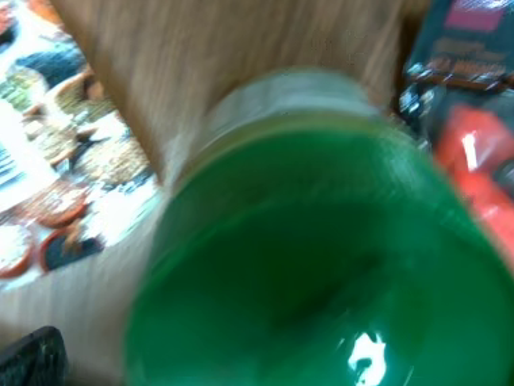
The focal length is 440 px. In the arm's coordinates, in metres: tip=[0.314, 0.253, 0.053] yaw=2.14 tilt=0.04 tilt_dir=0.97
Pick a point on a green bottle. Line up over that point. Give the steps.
Green bottle: at (330, 314)
Where the gripper would land: (275, 205)
Offset right in the picture ~ 0.008 m
Offset up in the picture ~ 0.028 m, after correcting for the viewing angle (in raw pixels, the point is below the landing spot)
Picture right, in the arm's axes = (cos(yaw), sin(yaw)) = (cos(2.14), sin(2.14)) = (-0.539, 0.842)
Picture up, in the arm's axes = (-sin(yaw), cos(yaw)) = (-0.842, -0.539)
Move = offset right * picture right + offset up * picture up = 0.008 * (-0.539, 0.842) + 0.028 * (-0.842, -0.539) = (-0.028, -0.008) m
New position = tip + move = (0.314, 0.253) + (-0.028, -0.008) = (0.286, 0.245) m
Length of the move = sqrt((-0.028)**2 + (-0.008)**2) = 0.029 m
Already lined up (within 0.02 m)? 0.029 >= 0.02, so no
